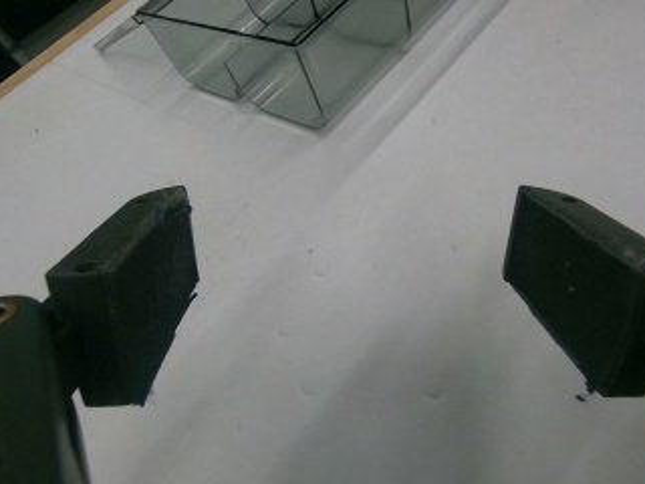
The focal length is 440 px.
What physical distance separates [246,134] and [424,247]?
0.360ft

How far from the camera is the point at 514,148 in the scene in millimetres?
156

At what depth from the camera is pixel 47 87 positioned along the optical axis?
321mm

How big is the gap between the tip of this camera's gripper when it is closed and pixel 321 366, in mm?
49

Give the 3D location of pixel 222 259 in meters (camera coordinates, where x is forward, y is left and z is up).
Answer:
(0.169, 0.038, -0.007)

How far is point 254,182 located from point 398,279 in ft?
0.266

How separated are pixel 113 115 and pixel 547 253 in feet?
0.842

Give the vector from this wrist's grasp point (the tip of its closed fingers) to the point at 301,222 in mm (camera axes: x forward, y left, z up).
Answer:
(60, 14, 3)

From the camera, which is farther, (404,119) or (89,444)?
(404,119)

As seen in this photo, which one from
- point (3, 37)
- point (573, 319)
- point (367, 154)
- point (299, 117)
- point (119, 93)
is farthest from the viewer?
point (3, 37)

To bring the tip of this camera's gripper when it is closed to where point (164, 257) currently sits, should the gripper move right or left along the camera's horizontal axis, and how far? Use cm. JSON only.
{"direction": "left", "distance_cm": 3.9}

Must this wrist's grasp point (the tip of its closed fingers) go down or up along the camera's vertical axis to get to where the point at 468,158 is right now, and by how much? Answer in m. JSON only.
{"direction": "up", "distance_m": 0.026}

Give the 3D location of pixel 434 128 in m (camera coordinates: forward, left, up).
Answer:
(0.174, -0.045, 0.045)

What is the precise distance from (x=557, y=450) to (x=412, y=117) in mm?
130

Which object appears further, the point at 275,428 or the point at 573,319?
the point at 275,428

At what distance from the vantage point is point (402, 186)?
0.531 feet

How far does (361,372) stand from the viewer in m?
0.127

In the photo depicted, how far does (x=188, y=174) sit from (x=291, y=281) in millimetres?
88

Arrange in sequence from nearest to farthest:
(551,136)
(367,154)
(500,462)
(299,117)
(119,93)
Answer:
(500,462)
(551,136)
(367,154)
(299,117)
(119,93)

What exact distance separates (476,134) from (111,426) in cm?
16.4

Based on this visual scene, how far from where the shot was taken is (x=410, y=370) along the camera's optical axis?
0.123m

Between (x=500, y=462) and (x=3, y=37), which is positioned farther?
(x=3, y=37)

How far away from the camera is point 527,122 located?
0.528 feet

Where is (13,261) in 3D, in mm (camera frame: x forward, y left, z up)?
(211, 148, -9)

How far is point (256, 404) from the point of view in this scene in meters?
0.131

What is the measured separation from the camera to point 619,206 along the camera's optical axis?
0.131 m

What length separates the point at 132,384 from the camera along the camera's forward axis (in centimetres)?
7.6
